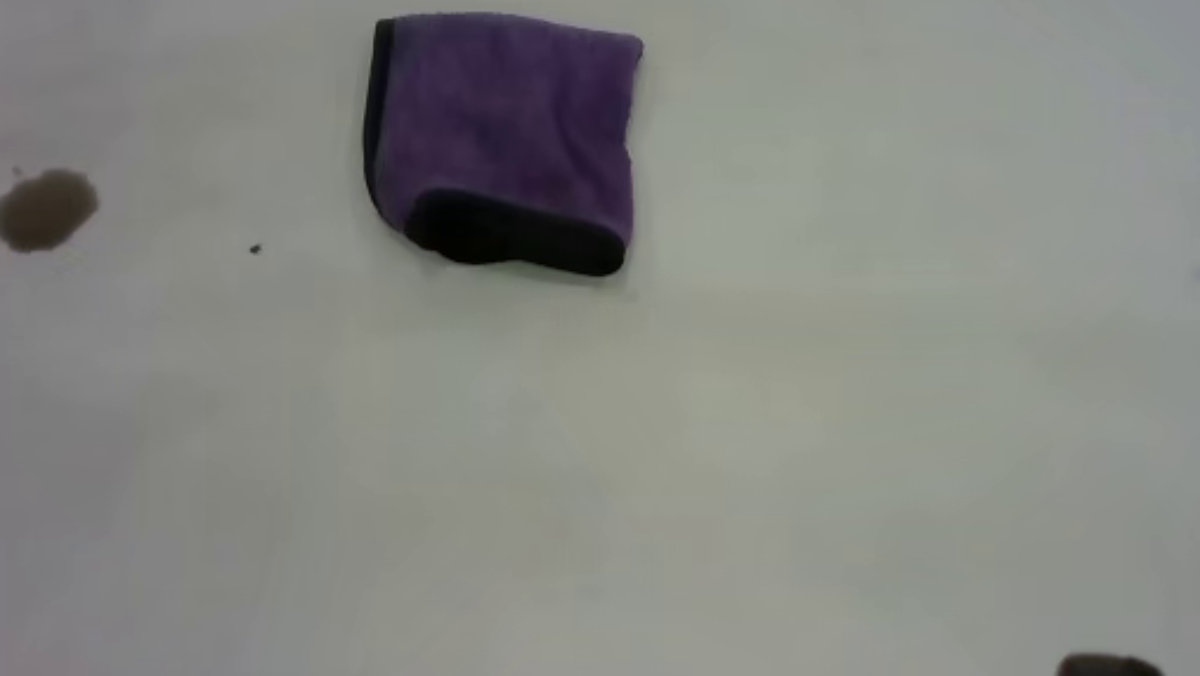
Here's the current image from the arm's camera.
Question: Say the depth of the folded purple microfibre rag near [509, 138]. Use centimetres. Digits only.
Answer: 58.7

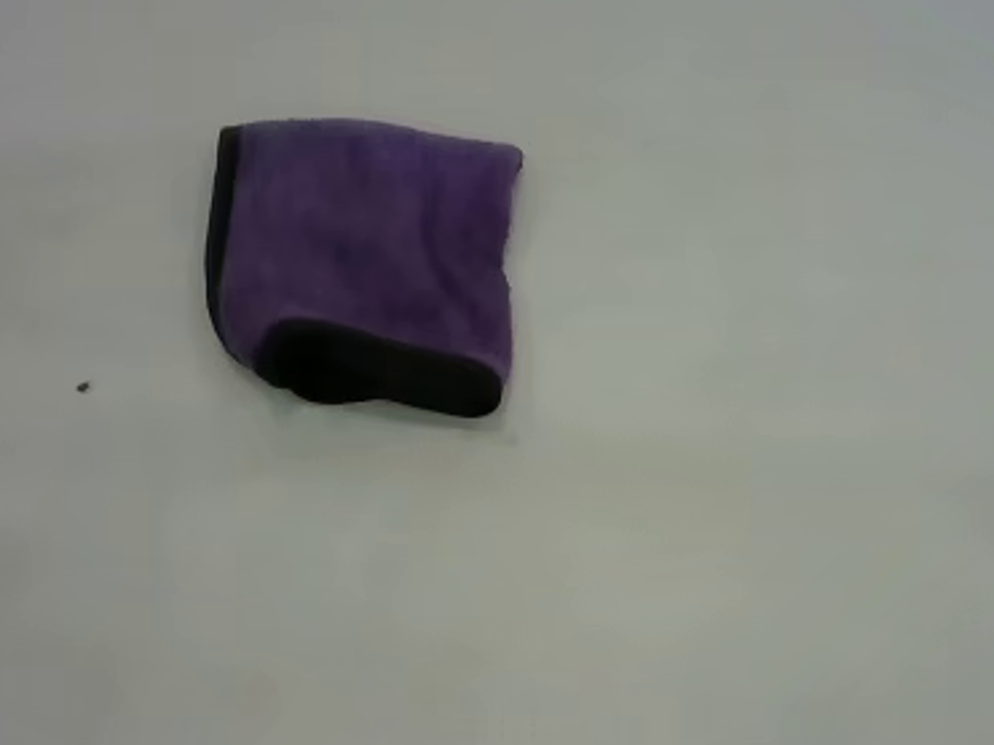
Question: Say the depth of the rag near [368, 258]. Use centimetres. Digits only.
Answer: 58.7

